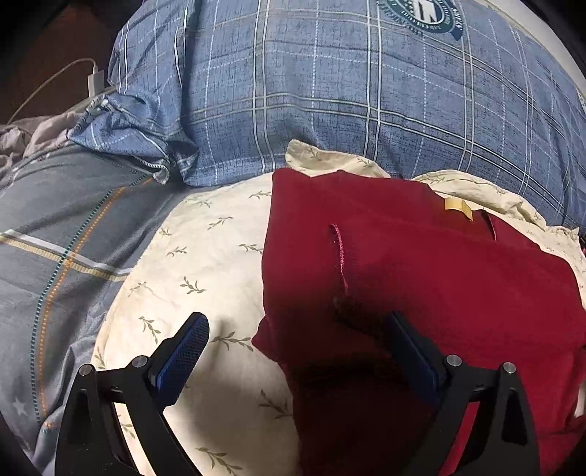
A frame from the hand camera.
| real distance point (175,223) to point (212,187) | 0.10 m |
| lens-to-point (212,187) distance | 0.30 m |
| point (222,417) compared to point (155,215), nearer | Point (222,417) |
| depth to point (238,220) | 0.21 m |
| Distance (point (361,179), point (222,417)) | 0.24 m |
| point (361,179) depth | 0.23 m |
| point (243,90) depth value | 0.24 m |
